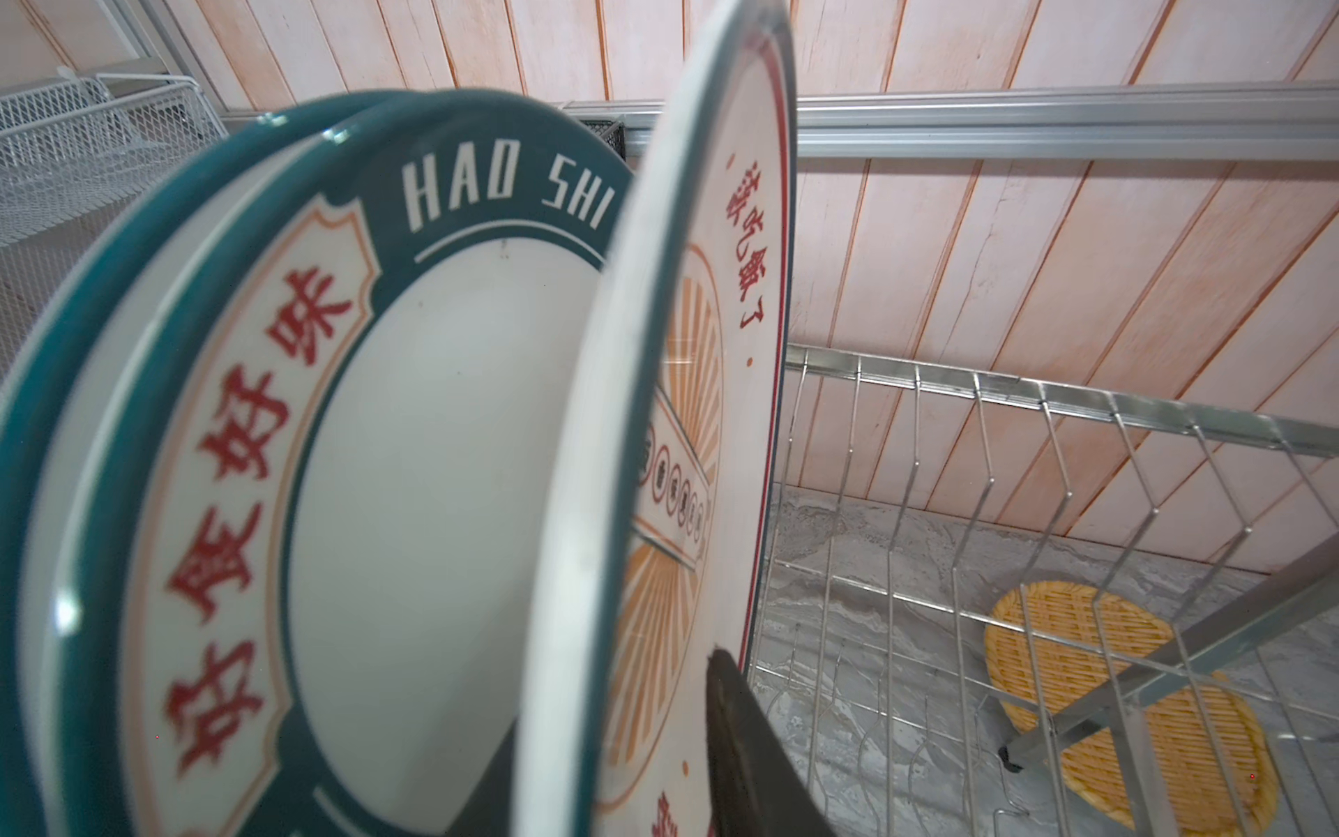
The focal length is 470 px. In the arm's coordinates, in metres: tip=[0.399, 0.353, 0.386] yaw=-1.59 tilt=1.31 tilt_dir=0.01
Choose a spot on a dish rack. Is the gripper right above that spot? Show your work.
Dish rack: pixel (904, 745)
Going straight down, the gripper lands at: (631, 677)
Offset right in the picture ≈ 0.181 m
Offset up in the picture ≈ 0.075 m (measured in the arm's xy plane; from this camera angle, the point appears below the landing spot)
Picture right, in the arm's axes = (cos(yaw), sin(yaw)) = (cos(-1.59), sin(-1.59)) = (-0.019, -1.000)
Picture up, in the arm's axes = (-sin(yaw), cos(yaw)) = (1.000, -0.019)
Move = offset right × picture right + offset up × picture up = 0.181 × (-0.019, -1.000) + 0.075 × (1.000, -0.019) = (0.072, -0.182) m
Goal = tip + move = (0.399, 0.353) + (0.072, -0.182) = (0.471, 0.171) m
Length of the move = √(0.072² + (-0.182)²) = 0.196 m
Lined up (within 0.02 m)? 0.196 ≥ 0.02, so no
